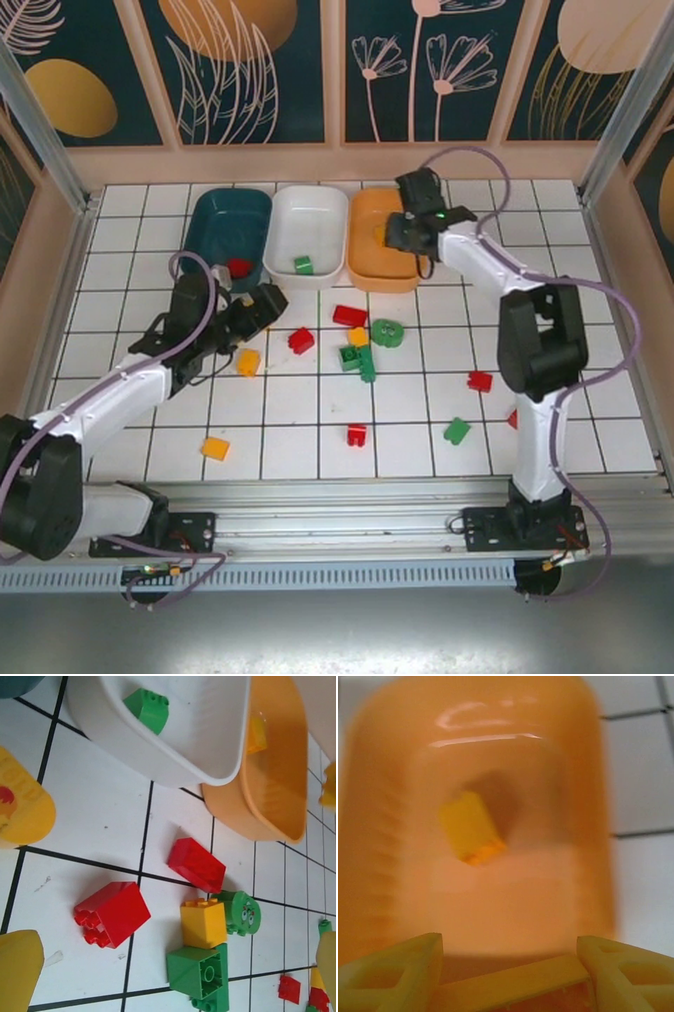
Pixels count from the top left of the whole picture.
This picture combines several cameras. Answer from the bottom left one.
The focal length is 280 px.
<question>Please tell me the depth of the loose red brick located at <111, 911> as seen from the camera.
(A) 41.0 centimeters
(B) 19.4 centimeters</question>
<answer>B</answer>
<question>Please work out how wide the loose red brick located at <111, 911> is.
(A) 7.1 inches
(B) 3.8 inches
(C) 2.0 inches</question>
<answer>C</answer>
